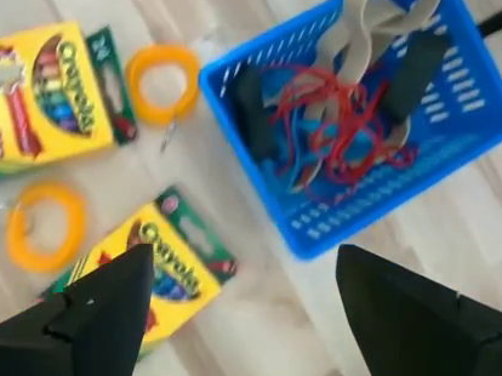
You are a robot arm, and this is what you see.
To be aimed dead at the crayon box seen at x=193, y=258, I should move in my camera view down.
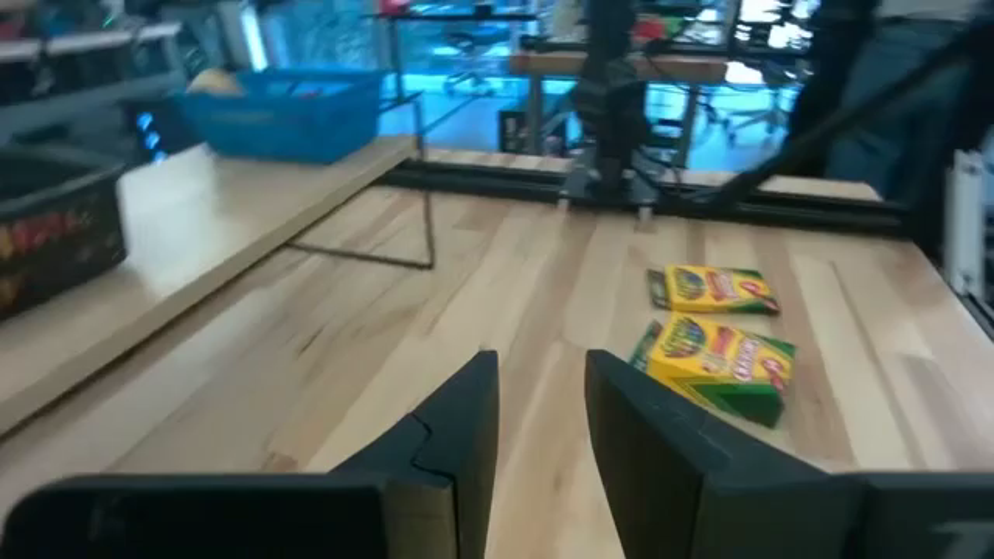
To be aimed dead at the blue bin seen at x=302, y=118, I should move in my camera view up.
